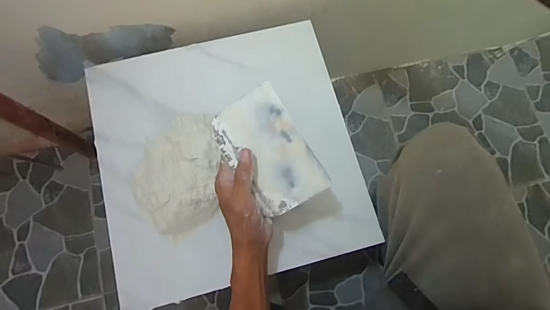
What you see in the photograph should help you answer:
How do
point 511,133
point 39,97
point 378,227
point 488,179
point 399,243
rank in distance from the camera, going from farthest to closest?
1. point 511,133
2. point 39,97
3. point 378,227
4. point 399,243
5. point 488,179

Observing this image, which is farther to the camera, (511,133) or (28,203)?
(511,133)

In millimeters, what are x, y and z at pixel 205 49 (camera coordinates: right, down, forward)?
(-117, -177, 562)

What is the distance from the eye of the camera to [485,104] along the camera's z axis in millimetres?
916

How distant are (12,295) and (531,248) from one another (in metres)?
0.94

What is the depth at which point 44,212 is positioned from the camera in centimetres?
77.4

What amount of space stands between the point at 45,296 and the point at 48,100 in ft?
1.38

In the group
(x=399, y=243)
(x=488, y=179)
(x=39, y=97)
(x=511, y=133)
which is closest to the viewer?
(x=488, y=179)

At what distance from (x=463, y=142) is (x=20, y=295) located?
0.88 m

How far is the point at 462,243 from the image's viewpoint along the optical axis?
1.326ft

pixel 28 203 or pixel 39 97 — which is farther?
pixel 28 203

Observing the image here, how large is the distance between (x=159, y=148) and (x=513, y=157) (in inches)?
35.58

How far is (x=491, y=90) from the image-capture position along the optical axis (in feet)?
3.06

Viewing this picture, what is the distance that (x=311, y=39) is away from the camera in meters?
0.57

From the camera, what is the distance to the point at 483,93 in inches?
36.69

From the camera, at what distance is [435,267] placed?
0.42 m

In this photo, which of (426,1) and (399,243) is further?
(426,1)

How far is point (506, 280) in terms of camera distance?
40.6 cm

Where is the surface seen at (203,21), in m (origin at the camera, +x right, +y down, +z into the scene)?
(-0.127, -0.237, 0.591)

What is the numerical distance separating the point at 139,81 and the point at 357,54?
684 mm

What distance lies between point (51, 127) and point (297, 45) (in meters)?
0.42

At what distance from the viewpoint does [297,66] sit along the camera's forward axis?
547 millimetres

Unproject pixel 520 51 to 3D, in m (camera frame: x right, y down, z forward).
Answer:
(0.682, -0.287, 0.949)
